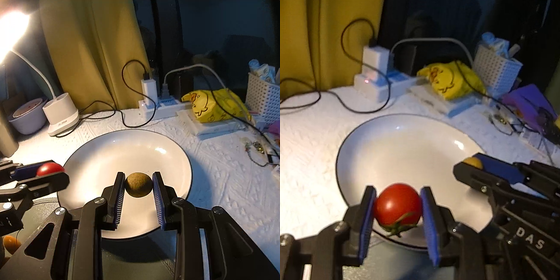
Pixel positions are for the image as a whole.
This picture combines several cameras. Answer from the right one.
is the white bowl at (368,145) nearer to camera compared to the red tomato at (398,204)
No.
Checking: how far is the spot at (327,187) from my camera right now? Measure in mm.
About 168 millimetres from the camera.
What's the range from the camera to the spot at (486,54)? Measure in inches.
I'd say 15.8 inches.
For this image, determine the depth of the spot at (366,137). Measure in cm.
It's 20.8 centimetres away.
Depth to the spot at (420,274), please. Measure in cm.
Roughly 12.9 centimetres from the viewpoint.
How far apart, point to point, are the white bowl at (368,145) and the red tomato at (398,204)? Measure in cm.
roughly 12.4 centimetres
